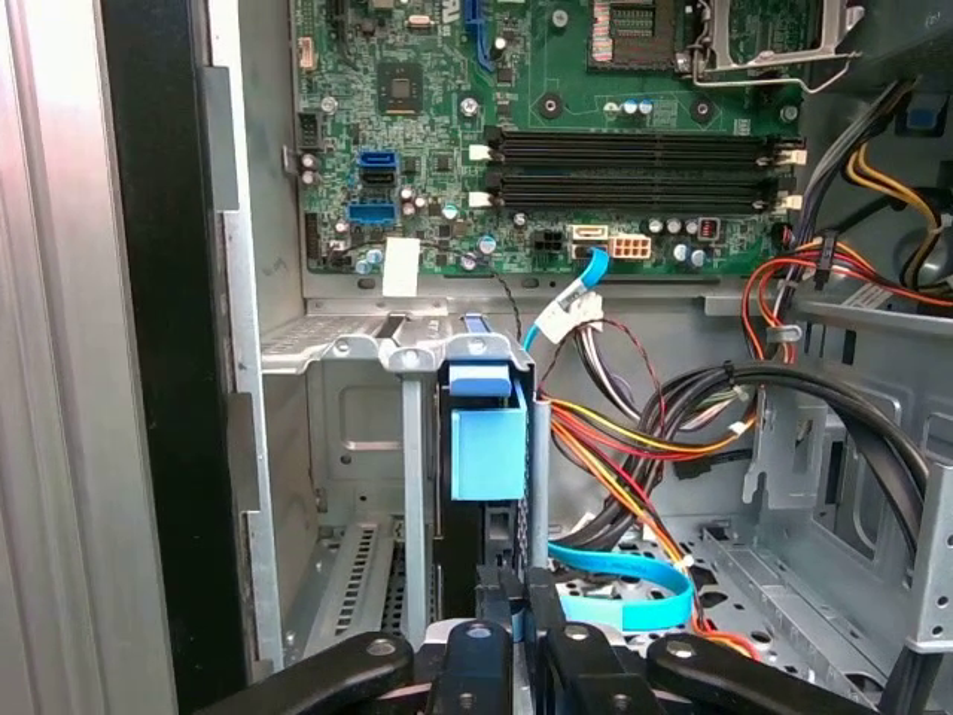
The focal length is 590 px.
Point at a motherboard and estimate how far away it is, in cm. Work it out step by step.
Location: (524, 134)
Endpoints: (298, 138), (797, 138)
Span in pixels = 797 - 298 = 499 px
Physical span: about 23.6 cm
Depth = focal length * physical span / span in pixels = 590 * 23.6 / 499 = 27.9 cm
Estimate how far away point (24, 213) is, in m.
0.129
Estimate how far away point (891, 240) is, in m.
0.312
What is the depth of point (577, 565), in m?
0.223
